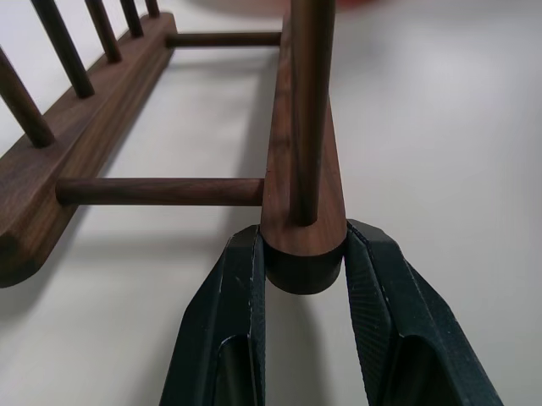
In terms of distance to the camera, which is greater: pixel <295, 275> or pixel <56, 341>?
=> Pixel <56, 341>, I'd say.
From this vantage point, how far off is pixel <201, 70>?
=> It's roughly 221 mm from the lens.
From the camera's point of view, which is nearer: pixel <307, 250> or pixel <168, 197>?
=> Pixel <307, 250> sits closer.
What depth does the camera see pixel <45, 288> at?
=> It's roughly 123 mm from the lens.
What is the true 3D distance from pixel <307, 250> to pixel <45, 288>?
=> Looks like 104 mm.
